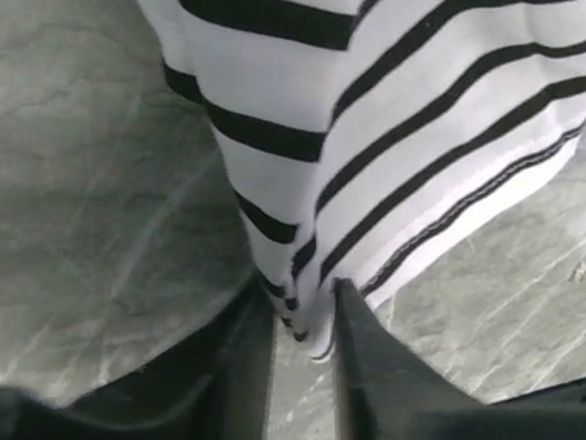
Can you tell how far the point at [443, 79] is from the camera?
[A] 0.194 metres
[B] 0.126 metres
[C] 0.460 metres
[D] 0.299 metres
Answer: B
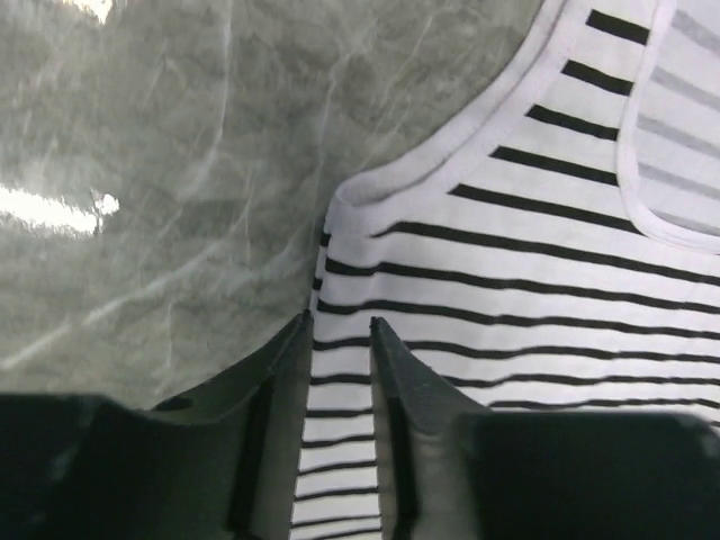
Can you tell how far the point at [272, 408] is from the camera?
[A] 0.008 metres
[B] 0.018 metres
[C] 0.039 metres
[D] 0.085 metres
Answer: D
